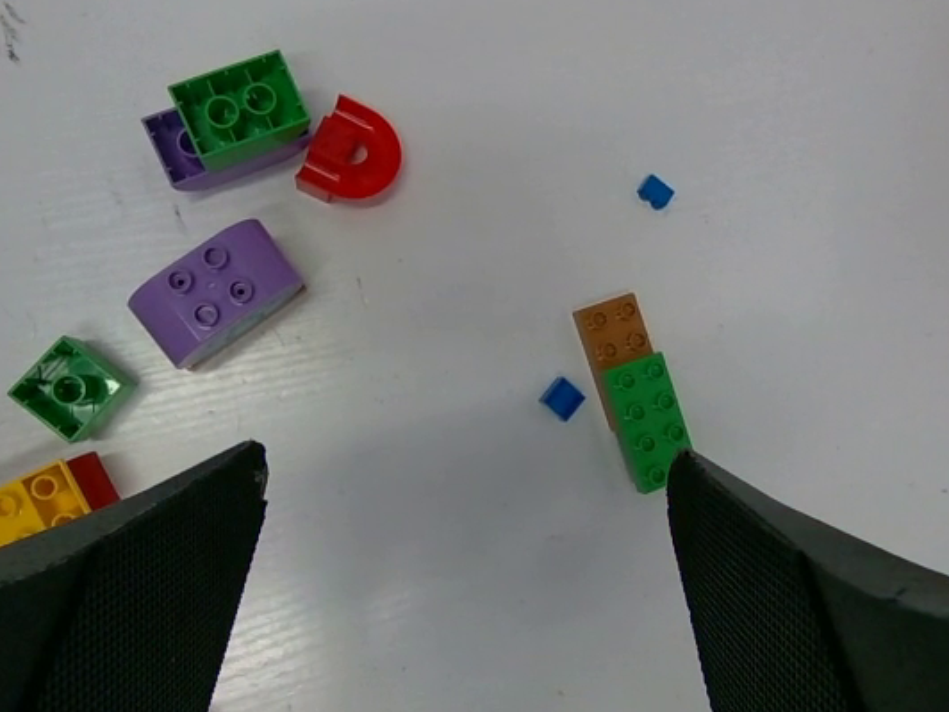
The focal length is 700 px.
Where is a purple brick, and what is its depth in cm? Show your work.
Location: (234, 281)
Edge pixels: (153, 336), (280, 248)
Span in the image = sqrt((280 - 153)**2 + (336 - 248)**2) = 155 px
Actual span ~ 6.0 cm
Depth = focal length * actual span / span in the image = 700 * 6.0 / 155 = 27.1 cm
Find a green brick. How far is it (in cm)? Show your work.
Location: (241, 109)
Edge pixels: (188, 130), (296, 89)
Span in the image = sqrt((296 - 188)**2 + (130 - 89)**2) = 116 px
Actual span ~ 4.8 cm
Depth = focal length * actual span / span in the image = 700 * 4.8 / 116 = 29.0 cm
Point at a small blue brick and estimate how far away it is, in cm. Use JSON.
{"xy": [562, 397], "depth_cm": 34.4}
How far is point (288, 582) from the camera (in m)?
0.319
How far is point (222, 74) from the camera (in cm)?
28.0
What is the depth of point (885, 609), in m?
0.068
